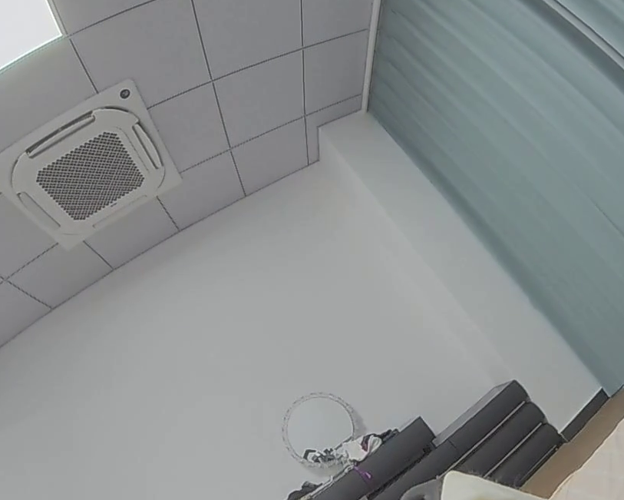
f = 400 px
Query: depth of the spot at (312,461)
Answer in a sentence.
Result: As far as I can tell, the spot at (312,461) is 2.42 m from the camera.
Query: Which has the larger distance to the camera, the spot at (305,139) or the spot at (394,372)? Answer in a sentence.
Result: Between the spot at (305,139) and the spot at (394,372), the more distant from the lens is the spot at (305,139).
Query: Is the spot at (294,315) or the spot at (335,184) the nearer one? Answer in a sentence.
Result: Comparing how far the spot at (294,315) and the spot at (335,184) are from the camera, the nearer is the spot at (294,315).
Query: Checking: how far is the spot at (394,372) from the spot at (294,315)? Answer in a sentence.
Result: Taking depth into account, the spot at (394,372) and the spot at (294,315) are 0.83 m apart.
